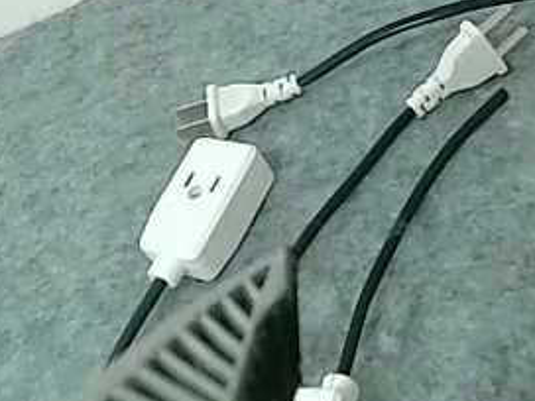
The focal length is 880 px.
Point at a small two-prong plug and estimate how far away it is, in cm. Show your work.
Position in the image: (469, 61)
Endpoints: (453, 40), (477, 86)
Size in the image = √((477 − 453)² + (86 − 40)²) = 52 px
Physical size ≈ 2.0 cm
Depth = focal length × physical size / size in the image = 880 × 2.0 / 52 = 33.8 cm
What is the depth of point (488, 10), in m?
0.37
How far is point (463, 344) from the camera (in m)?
0.27
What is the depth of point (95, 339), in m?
0.31
